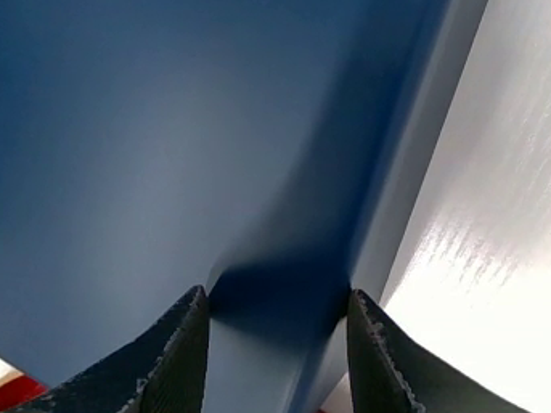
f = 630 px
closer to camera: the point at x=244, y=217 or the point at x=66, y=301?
point at x=244, y=217
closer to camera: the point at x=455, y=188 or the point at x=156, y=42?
point at x=156, y=42
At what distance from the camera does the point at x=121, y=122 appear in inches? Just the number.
6.0
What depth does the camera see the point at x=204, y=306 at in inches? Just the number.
5.4
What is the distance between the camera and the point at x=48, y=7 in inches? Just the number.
6.1
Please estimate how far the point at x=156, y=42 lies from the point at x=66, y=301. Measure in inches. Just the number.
3.0
